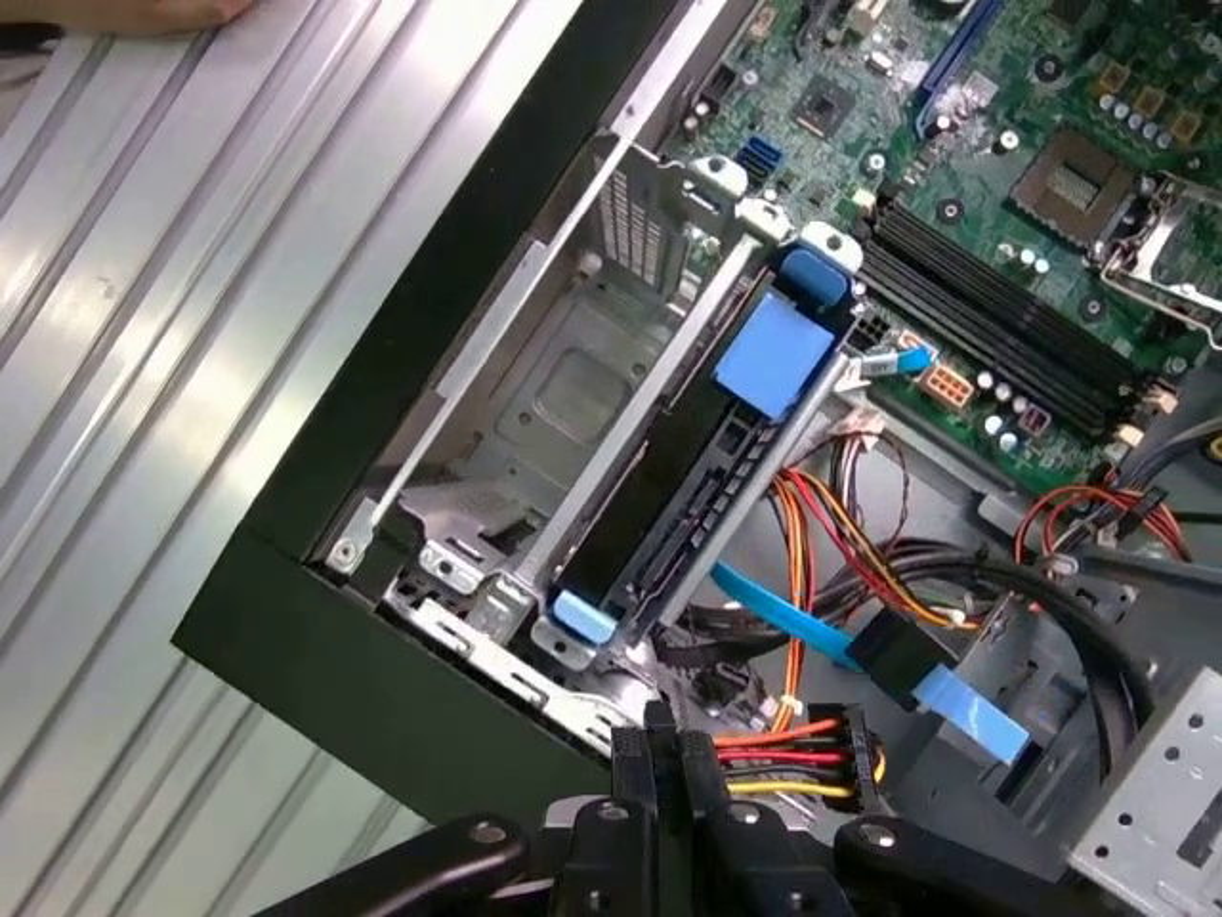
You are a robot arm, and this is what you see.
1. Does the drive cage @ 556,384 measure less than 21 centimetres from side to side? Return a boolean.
True
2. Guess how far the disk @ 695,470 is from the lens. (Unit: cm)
20 centimetres.
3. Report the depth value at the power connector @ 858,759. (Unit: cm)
17 centimetres.
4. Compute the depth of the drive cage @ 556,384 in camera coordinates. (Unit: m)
0.35 metres.
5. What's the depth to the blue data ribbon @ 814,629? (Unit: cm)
23 centimetres.
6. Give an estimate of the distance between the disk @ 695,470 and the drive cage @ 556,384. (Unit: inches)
6 inches.
